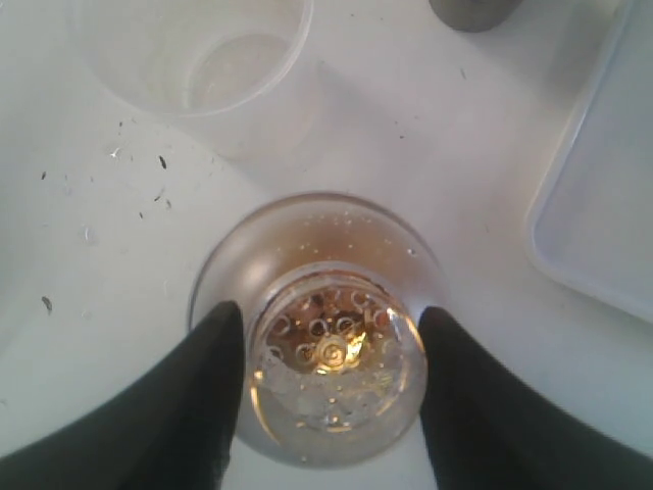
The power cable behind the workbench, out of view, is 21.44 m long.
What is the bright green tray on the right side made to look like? The tray on the right is white, not bright green.
So how far away from us is the faint unmarked translucent cup near (199, 61) in this picture? 33 centimetres
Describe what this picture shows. Two dark gripper fingers are on either side of a clear, shiny, rounded object on a white surface, with a translucent cup, a white tray and part of a dark cylindrical object around it.
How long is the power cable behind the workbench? 21.44 m
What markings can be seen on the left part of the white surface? There are small dark specks and flecks scattered on it.
Please report the distance between the lens and the white tray near (602, 195). 31 centimetres
